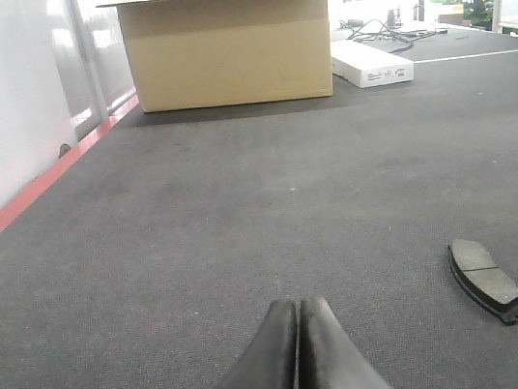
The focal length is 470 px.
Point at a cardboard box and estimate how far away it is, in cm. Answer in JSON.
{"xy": [196, 52], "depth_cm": 107.7}
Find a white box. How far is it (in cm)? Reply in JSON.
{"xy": [363, 65], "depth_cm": 120.2}
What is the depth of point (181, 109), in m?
1.139
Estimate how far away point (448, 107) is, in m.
0.939
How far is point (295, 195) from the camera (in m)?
0.614
